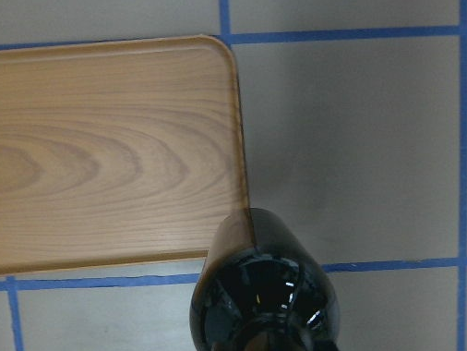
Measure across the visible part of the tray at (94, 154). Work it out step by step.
Actual size ≈ 22.4 cm
Opposite edges: (82, 45), (101, 265)
Size in pixels = √((101 - 82)² + (265 - 45)²) = 221 px
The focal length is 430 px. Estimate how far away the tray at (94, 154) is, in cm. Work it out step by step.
Depth = focal length · actual size / size in pixels = 430 · 22.4 / 221 = 43.6 cm
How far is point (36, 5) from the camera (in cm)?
42.0
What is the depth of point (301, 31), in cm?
43.1
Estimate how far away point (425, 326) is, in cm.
47.4
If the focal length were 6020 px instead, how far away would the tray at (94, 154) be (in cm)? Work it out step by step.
Depth = focal length · actual size / size in pixels = 6020 · 22.4 / 221 = 610.2 cm
